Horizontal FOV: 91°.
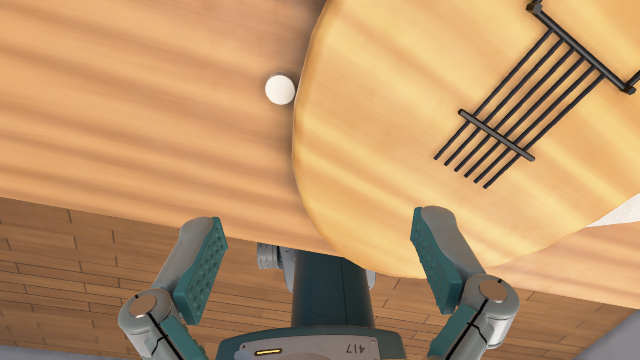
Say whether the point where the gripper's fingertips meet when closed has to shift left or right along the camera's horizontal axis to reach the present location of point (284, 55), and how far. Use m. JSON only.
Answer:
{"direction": "left", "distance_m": 0.033}

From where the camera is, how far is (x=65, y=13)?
282mm

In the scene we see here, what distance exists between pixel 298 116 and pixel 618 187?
0.353 m

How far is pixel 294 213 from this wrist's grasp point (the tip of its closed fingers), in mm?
297

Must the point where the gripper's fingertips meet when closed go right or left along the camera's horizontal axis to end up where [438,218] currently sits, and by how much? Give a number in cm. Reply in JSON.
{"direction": "right", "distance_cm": 4.1}

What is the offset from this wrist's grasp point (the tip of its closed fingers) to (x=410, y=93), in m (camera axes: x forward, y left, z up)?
(0.162, -0.082, 0.095)

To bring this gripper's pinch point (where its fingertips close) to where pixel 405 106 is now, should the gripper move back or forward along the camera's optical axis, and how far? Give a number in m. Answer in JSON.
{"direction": "forward", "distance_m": 0.169}

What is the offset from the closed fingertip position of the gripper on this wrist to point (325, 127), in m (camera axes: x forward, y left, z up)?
(0.179, -0.006, 0.067)

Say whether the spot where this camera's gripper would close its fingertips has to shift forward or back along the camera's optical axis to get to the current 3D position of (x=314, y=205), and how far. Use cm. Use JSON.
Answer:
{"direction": "forward", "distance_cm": 23.0}

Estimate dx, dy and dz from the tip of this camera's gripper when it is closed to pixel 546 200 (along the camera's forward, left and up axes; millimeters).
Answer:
(230, -253, -5)

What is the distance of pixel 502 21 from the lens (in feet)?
0.821

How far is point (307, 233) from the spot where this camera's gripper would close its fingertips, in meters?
0.319

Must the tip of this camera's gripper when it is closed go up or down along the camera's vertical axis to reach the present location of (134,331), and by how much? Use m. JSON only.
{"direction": "down", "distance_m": 0.021}

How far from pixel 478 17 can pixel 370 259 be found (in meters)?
0.280

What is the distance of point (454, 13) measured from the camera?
9.71 inches

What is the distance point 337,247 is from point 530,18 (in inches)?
11.45

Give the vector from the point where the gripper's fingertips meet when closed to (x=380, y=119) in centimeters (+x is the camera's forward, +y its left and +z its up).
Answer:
(17.5, -5.8, 7.4)

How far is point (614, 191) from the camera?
34.4 centimetres

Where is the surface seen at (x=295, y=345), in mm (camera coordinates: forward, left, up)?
(458, 36, -241)

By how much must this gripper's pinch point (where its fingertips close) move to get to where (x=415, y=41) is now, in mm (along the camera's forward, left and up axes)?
(139, -79, 131)
